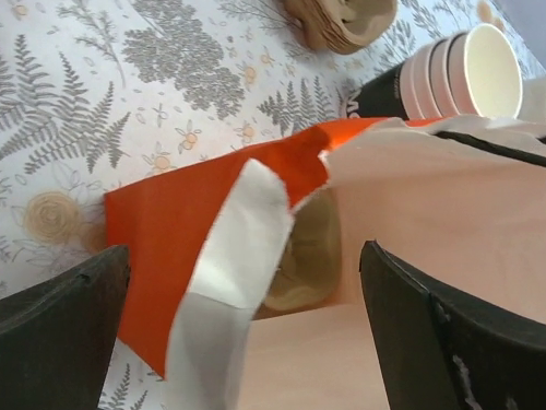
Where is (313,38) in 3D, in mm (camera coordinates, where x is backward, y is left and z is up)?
(-445, -42, 172)

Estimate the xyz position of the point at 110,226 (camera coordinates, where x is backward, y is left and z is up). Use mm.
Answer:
(-321, 124, -17)

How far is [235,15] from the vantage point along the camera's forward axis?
1.366 ft

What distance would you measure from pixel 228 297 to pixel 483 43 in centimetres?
35.5

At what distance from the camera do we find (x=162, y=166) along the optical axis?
365 millimetres

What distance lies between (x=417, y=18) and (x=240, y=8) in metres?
0.277

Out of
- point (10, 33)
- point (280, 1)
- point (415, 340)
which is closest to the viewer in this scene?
point (415, 340)

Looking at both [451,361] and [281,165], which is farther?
[281,165]

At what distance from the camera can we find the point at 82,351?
0.348 feet

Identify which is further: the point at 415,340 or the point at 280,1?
the point at 280,1

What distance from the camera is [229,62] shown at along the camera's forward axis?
0.409 metres

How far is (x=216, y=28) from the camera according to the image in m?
0.403

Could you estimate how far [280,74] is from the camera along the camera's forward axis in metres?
0.442

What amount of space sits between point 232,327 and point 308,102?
14.42 inches

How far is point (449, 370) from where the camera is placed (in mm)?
88

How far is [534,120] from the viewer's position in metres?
0.526

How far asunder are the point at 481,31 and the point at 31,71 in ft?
1.194
